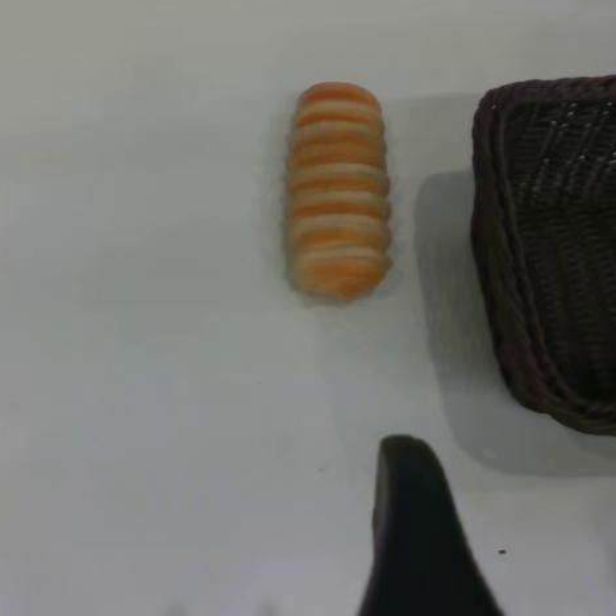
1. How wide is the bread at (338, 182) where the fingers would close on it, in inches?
2.5 in
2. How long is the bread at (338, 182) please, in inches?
5.6 in
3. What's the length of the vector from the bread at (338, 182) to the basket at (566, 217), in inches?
6.1 in
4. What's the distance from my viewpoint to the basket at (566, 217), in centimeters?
52.5 cm
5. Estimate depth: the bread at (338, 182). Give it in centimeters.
49.4 cm
